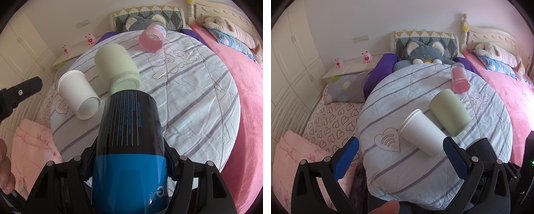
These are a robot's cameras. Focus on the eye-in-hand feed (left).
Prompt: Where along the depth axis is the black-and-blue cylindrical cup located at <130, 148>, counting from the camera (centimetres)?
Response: The black-and-blue cylindrical cup located at <130, 148> sits about 6.9 centimetres away.

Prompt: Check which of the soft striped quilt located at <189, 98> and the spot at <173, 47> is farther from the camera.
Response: The spot at <173, 47> sits farther back.

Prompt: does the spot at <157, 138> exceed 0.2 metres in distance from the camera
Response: no

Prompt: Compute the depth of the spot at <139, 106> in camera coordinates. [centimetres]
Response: Close to 9.4 centimetres.

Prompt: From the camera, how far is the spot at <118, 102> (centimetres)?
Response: It's roughly 9.9 centimetres from the lens.

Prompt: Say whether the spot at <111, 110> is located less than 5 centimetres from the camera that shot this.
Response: no

